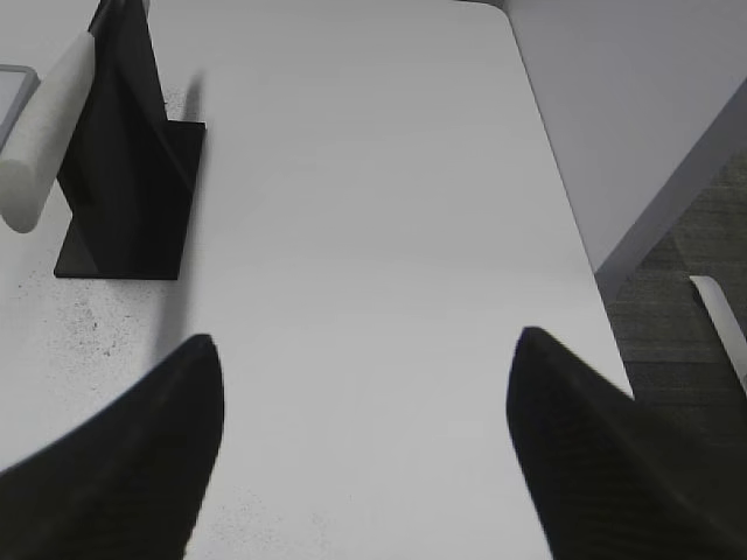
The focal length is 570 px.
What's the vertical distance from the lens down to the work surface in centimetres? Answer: The camera is at 33.9 cm.
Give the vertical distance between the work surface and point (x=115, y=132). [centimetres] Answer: It's 9.1 cm up.
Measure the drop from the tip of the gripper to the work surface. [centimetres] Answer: The drop is 22.7 cm.
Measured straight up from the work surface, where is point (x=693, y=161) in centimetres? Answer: Its height is 11.7 cm.
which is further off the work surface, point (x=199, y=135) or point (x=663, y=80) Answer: Point (x=663, y=80) is higher.
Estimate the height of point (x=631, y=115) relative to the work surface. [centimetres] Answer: It's 9.8 cm up.
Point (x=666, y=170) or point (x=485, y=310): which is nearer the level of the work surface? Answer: Point (x=485, y=310) is lower.
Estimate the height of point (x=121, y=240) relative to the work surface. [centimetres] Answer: It's 3.3 cm up.
